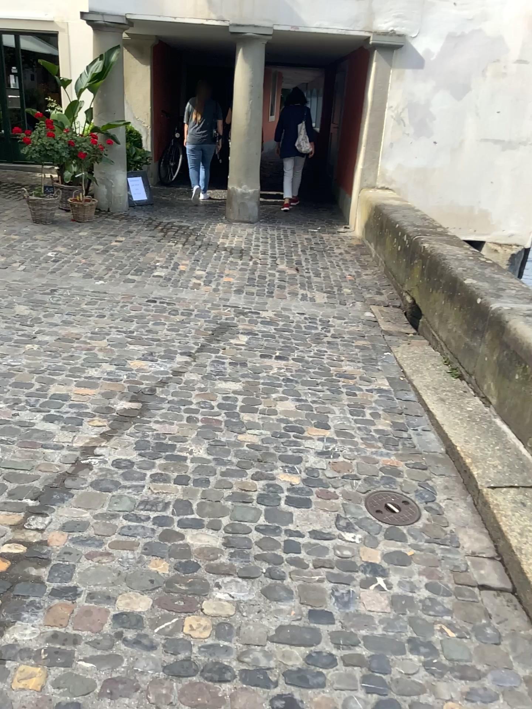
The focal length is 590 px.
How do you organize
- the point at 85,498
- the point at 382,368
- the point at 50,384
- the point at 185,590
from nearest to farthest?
the point at 185,590, the point at 85,498, the point at 50,384, the point at 382,368

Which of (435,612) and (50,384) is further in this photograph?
(50,384)

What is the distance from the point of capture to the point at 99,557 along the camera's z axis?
201 centimetres

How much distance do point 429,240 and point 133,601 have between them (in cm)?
391

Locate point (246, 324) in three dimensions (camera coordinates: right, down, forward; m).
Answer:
(-0.13, -0.17, 4.30)

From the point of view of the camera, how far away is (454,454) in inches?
114

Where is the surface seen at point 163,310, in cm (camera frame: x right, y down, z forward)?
(-76, -27, 438)

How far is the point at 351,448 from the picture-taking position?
112 inches

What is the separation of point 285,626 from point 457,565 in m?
0.72

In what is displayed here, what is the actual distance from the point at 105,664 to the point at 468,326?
9.41 ft

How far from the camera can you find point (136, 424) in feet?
9.30

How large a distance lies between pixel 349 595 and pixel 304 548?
10.0 inches

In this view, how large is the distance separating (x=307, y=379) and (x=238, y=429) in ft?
2.51

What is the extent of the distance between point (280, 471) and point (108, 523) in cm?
78

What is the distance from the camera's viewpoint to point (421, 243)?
4.88 meters

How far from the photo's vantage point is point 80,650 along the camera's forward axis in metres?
1.66

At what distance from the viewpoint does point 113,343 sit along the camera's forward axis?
12.2 feet

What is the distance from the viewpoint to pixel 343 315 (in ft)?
15.4

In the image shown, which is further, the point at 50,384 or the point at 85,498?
the point at 50,384

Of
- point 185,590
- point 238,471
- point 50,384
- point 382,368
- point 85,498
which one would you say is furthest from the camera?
point 382,368

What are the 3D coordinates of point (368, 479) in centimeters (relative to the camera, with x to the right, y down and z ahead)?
(46, 59, 262)

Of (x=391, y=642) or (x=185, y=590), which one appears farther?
(x=185, y=590)

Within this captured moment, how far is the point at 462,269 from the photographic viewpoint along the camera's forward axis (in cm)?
406
